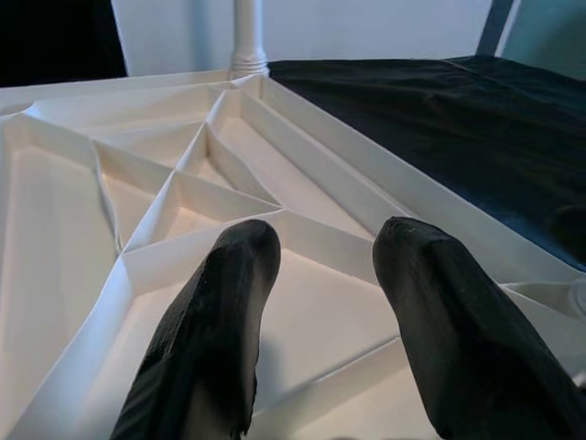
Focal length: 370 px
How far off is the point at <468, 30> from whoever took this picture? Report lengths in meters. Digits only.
0.846
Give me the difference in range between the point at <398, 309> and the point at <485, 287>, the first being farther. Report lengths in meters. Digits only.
0.024
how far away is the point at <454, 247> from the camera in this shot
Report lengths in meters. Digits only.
0.075
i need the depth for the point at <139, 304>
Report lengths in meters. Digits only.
0.185
